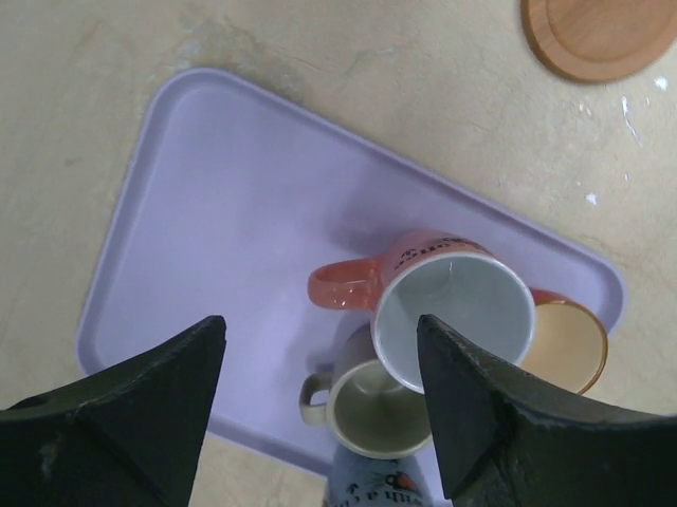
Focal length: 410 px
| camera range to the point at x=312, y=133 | 236 millimeters |
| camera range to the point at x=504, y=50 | 226 millimeters |
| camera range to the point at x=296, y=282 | 262 millimeters |
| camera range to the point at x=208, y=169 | 242 millimeters |
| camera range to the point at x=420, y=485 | 229 millimeters |
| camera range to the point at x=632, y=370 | 283 millimeters |
